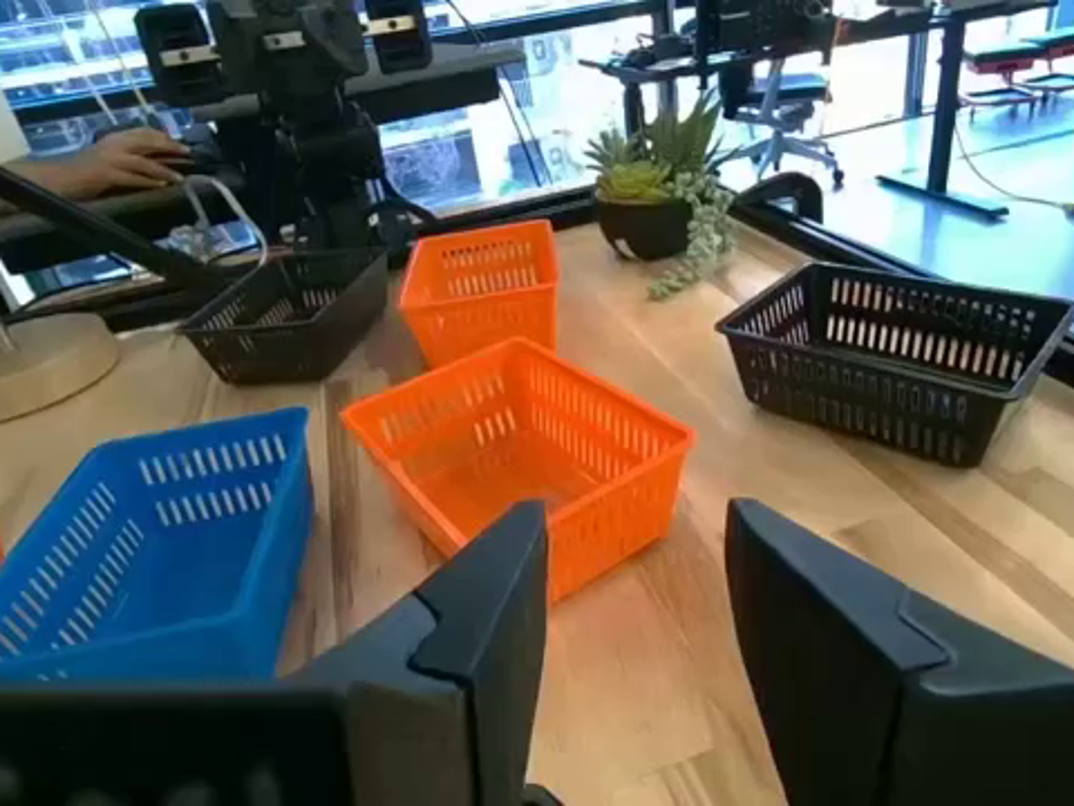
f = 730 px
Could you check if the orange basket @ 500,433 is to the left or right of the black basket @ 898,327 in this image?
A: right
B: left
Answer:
B: left
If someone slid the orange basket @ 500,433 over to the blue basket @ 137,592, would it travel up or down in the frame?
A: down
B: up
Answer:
A: down
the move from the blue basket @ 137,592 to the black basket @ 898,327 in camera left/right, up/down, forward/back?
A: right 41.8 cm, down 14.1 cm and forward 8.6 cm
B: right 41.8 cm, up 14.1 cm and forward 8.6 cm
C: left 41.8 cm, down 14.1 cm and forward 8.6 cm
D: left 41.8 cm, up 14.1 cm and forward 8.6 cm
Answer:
B: right 41.8 cm, up 14.1 cm and forward 8.6 cm
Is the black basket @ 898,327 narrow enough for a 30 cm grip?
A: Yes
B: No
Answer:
A: Yes
